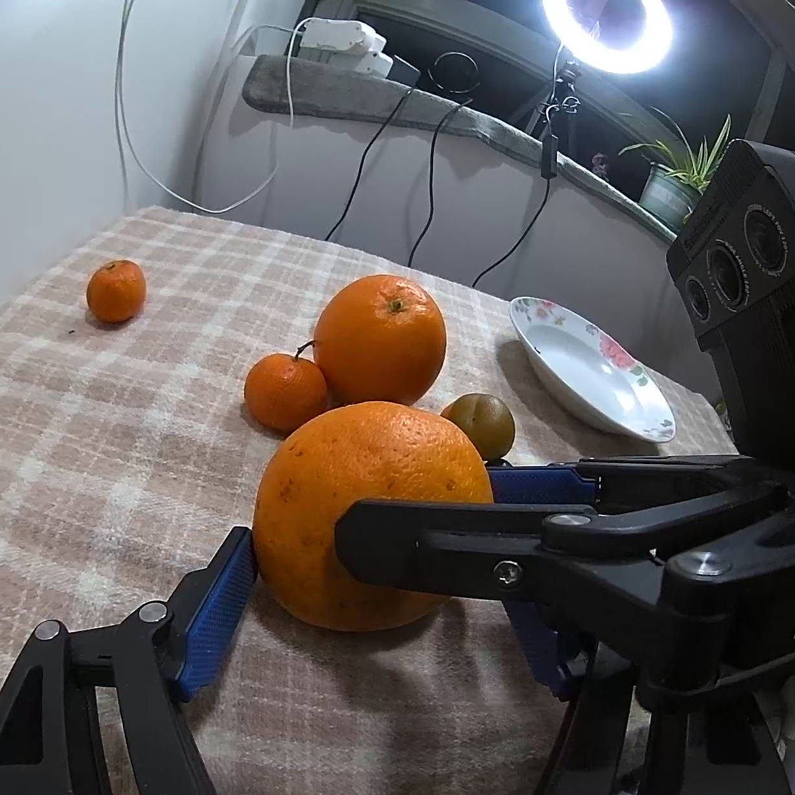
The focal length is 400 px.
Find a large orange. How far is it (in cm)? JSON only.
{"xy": [380, 335], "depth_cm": 15.9}
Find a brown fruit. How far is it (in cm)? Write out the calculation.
Position in the image: (484, 416)
Endpoints: (461, 396), (510, 449)
Size in pixels = √((510 - 461)² + (449 - 396)²) = 72 px
Actual size ≈ 3.4 cm
Depth = focal length × actual size / size in pixels = 400 × 3.4 / 72 = 18.9 cm
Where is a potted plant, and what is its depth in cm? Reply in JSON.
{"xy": [670, 190], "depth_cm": 46.7}
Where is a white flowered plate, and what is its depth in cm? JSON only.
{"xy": [595, 379], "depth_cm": 32.7}
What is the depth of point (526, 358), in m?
0.317
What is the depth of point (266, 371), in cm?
16.4
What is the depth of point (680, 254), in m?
0.104
